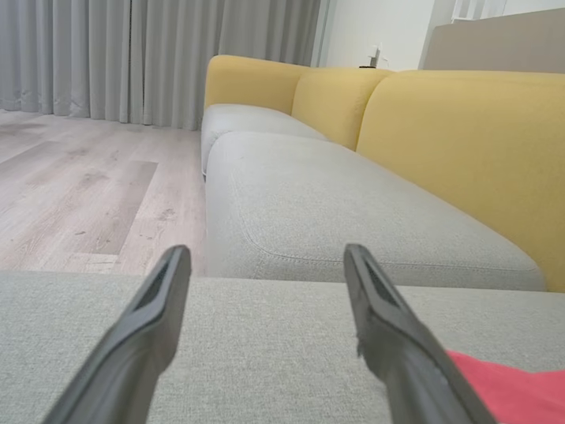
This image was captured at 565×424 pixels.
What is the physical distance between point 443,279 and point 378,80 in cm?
120.8

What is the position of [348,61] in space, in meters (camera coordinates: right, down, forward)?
(0.442, -1.021, 2.669)

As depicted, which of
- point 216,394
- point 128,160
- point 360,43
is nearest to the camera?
point 216,394

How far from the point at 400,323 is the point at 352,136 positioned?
5.534ft

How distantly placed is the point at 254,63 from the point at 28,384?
2725 millimetres

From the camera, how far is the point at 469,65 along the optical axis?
4.909ft

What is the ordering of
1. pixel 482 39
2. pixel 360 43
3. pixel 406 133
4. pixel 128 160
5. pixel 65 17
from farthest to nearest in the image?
pixel 65 17, pixel 360 43, pixel 128 160, pixel 482 39, pixel 406 133

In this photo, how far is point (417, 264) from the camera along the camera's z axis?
1.996ft

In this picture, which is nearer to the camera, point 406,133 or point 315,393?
point 315,393

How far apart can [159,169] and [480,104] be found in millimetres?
1635

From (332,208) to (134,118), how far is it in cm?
314.6

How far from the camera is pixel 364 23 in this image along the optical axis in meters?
2.456

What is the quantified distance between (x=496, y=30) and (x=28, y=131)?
271.3cm

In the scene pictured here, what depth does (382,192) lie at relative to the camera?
86.9cm

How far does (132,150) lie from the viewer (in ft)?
8.067

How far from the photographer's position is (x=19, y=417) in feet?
0.657

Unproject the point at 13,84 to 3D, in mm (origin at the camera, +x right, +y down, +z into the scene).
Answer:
(-2227, -1062, 3077)

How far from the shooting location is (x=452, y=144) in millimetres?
1048

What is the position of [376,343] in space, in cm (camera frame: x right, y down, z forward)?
(1.9, 2.7, 7.9)

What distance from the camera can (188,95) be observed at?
3436 millimetres

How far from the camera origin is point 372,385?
0.863 ft

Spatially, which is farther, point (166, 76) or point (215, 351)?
point (166, 76)

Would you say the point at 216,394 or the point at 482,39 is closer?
the point at 216,394
